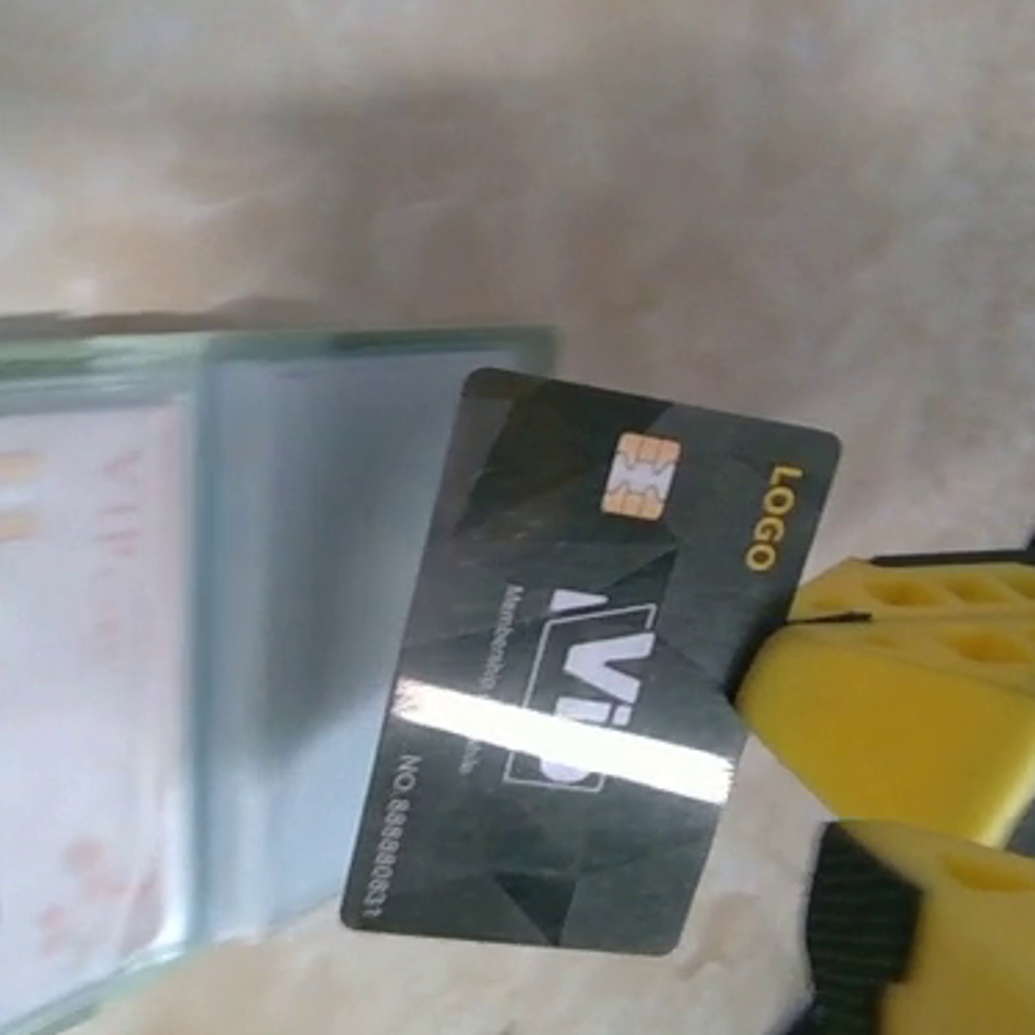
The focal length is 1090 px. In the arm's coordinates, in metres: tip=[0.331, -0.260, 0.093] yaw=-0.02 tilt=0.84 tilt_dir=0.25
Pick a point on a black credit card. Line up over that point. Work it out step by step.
Black credit card: at (599, 682)
Spot straight below the gripper: (1, 641)
Gap right in the image: about 0.061 m
Gap up in the image: about -0.010 m
Image right, in the arm's axes = (cos(yaw), sin(yaw)) = (cos(-0.02), sin(-0.02)) = (1.000, -0.020)
Image up, in the arm's axes = (-sin(yaw), cos(yaw)) = (0.020, 1.000)
Move = gap right * image right + gap up * image up = 0.061 * (1.000, -0.020) + (-0.010) * (0.020, 1.000) = (0.061, -0.011) m
New position = tip + move = (0.331, -0.260) + (0.061, -0.011) = (0.392, -0.271) m
Distance to move = sqrt(0.061^2 + (-0.011)^2) = 0.062 m
Lined up before moving (within 0.02 m)? 0.062 >= 0.02, so no
